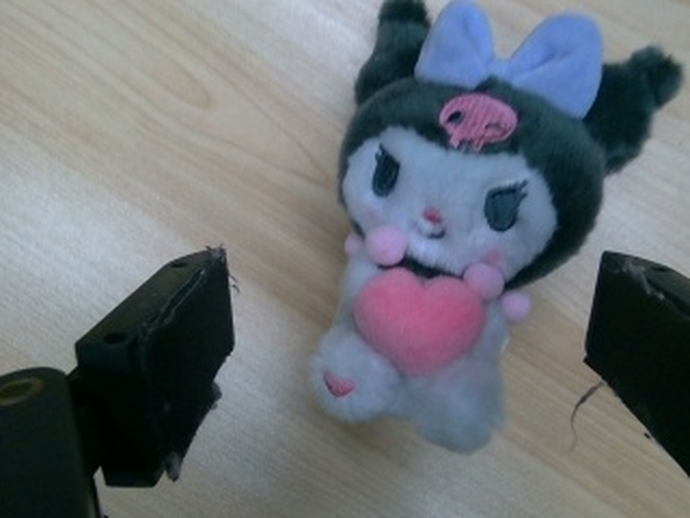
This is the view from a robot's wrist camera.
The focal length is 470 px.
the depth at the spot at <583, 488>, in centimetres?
about 15.9 cm
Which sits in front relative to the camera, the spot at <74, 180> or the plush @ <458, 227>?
the plush @ <458, 227>
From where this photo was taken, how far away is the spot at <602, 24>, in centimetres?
about 16.0 cm
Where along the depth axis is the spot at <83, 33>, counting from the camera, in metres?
about 0.161 m
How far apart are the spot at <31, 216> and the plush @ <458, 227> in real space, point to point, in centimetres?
about 14.0 cm
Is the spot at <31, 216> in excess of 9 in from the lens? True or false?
false
